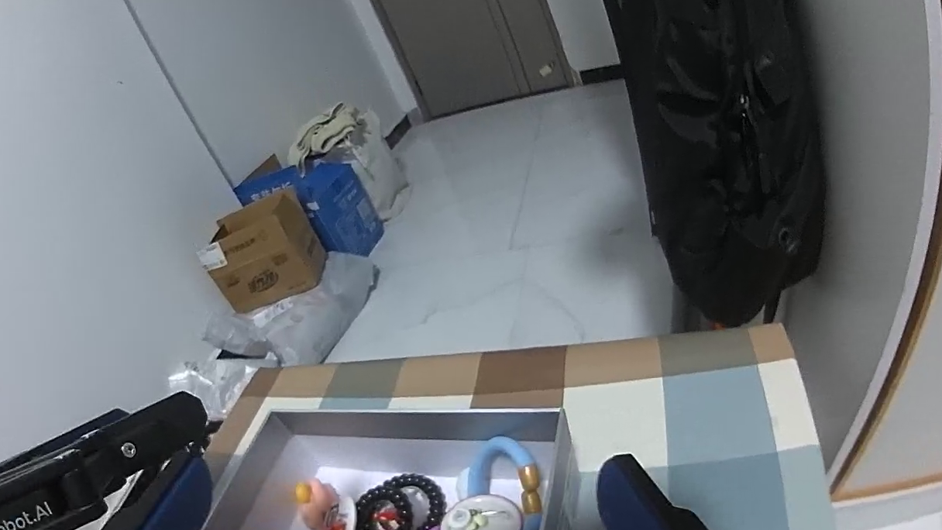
Q1. I need the width of the box @ 262,256. Report lengths in cm. Just the number.
A1. 28.9

Q2. Which sits further from the lens, the box @ 262,256 or the black bag?
A2. box

